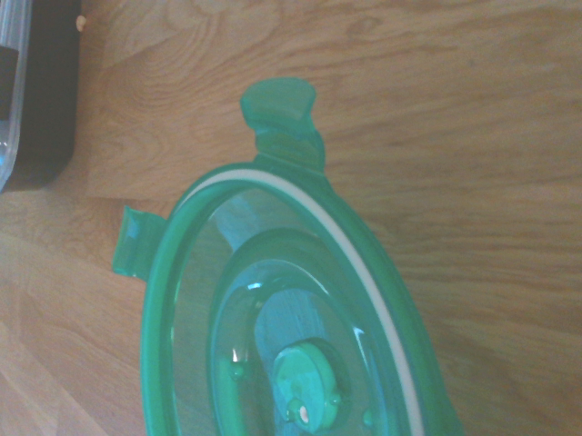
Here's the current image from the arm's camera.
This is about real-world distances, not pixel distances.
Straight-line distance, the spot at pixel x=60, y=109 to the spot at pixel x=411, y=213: 392 mm.
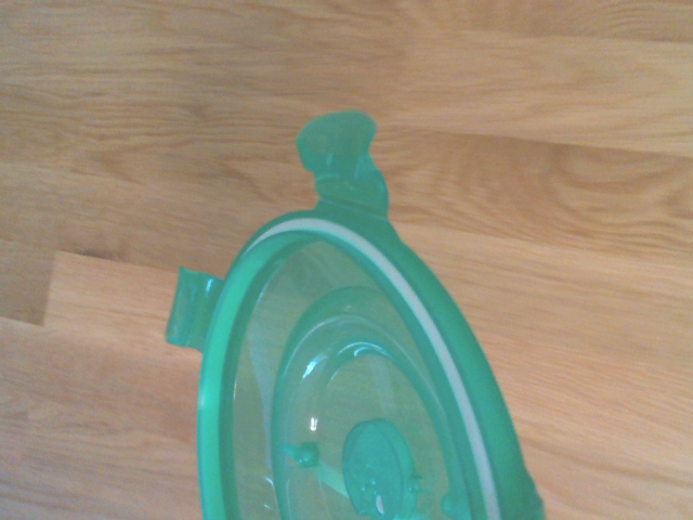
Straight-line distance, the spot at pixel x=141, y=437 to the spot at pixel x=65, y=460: 58 mm.
